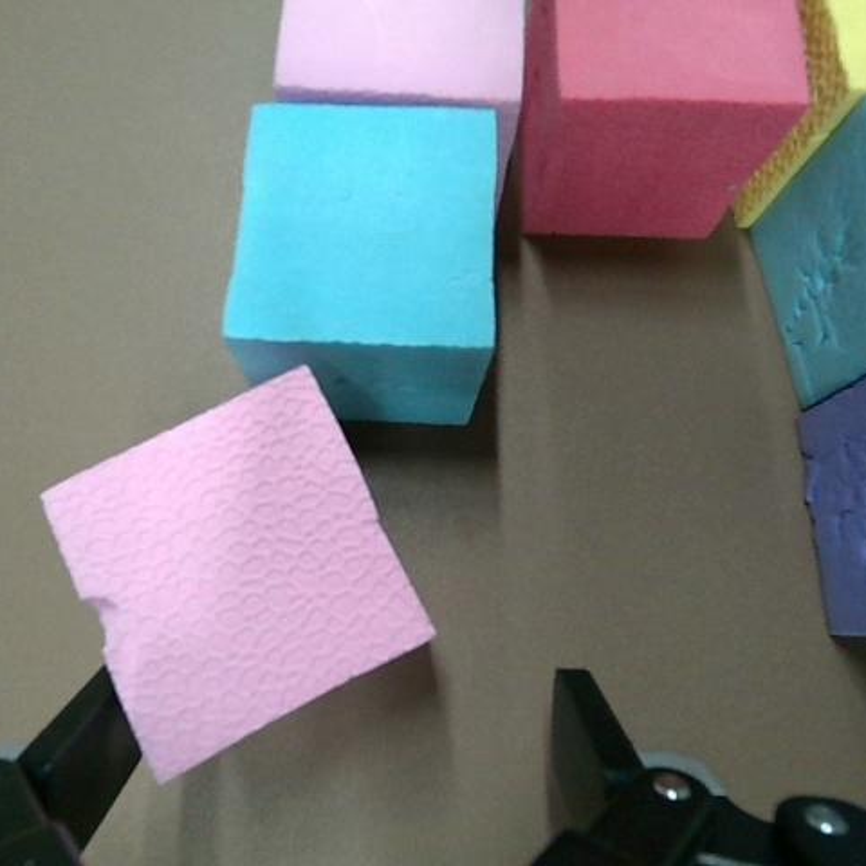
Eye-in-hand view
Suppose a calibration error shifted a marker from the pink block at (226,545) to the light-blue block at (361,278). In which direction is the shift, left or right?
Right.

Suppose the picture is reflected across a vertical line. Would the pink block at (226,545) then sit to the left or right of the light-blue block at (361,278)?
Right.

